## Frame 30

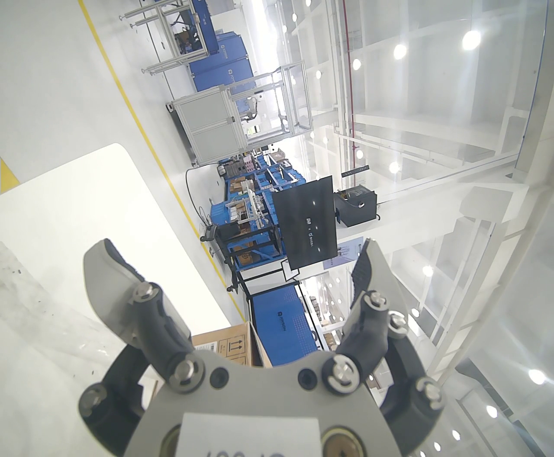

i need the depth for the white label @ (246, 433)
It's about 0.05 metres away.

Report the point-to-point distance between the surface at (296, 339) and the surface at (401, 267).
Looks like 3.15 metres.

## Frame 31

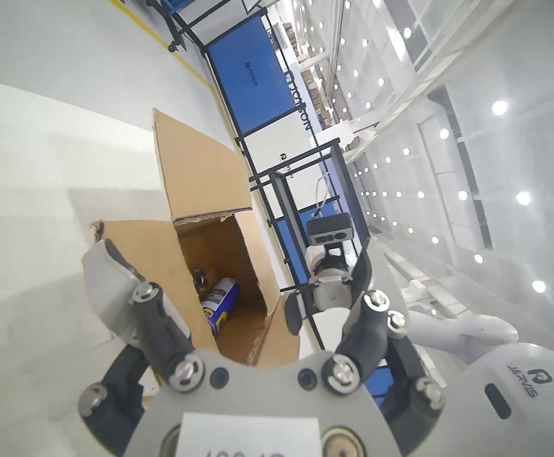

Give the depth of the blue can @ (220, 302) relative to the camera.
Roughly 0.46 metres.

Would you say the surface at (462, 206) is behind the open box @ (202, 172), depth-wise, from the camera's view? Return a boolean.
True

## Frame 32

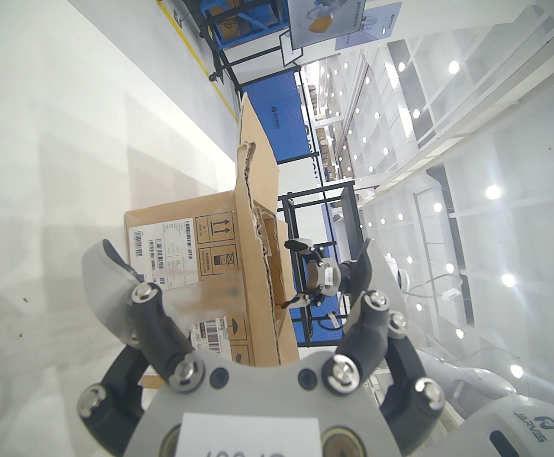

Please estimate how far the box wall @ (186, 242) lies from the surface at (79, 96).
Estimated: 0.22 metres.

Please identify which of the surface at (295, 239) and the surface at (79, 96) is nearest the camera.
Closer: the surface at (79, 96)

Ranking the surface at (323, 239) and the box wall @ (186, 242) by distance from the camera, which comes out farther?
The surface at (323, 239) is farther.

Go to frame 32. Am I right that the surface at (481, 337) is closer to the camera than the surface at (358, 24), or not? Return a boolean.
False

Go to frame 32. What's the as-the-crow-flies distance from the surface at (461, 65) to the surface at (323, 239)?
Just about 3.72 metres.

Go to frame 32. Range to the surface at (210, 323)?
About 0.23 metres from the camera.

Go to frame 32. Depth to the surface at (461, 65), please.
The surface at (461, 65) sits about 3.05 metres away.

